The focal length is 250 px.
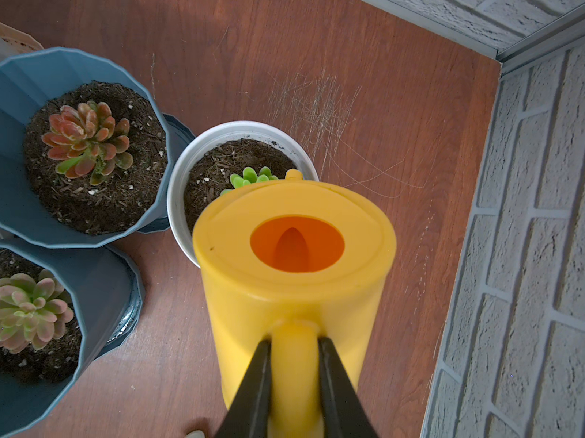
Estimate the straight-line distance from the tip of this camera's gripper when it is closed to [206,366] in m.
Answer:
0.29

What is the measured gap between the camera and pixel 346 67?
1.131 ft

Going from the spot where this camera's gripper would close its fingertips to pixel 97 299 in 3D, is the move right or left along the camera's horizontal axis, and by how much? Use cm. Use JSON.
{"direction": "left", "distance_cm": 16.6}

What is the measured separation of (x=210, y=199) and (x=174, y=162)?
0.04 metres

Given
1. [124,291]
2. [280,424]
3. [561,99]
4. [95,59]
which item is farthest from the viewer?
[561,99]

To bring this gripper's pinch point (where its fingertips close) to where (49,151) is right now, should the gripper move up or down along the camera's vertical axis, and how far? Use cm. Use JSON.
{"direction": "up", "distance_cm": 9.7}

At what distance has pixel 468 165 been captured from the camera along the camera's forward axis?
394 mm

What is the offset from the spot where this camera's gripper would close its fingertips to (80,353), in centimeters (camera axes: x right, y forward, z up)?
(-15.9, 9.1, -4.4)

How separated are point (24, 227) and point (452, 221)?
503 mm

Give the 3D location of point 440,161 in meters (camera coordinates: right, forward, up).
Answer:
(0.233, 0.384, 0.085)

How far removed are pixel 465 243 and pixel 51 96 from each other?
1.808ft

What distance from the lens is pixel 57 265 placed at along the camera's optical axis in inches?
7.33

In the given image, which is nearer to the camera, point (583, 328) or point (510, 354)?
point (583, 328)

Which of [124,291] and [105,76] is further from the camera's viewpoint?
[124,291]

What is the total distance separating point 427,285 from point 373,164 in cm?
20.4

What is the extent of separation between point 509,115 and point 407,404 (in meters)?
0.47

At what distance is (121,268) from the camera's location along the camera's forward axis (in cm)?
28.1

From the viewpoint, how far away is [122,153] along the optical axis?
211 millimetres

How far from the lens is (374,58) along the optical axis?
353mm

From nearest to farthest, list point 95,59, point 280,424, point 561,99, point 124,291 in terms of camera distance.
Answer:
point 280,424, point 95,59, point 124,291, point 561,99

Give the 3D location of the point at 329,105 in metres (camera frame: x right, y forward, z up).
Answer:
(0.052, 0.342, 0.149)

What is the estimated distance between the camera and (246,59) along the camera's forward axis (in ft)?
1.05

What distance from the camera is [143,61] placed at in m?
0.29

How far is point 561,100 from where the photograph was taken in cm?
33.6

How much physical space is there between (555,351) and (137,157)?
1.665 ft

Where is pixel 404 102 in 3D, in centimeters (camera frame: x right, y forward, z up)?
(17.0, 36.6, 16.4)

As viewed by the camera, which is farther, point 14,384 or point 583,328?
point 583,328
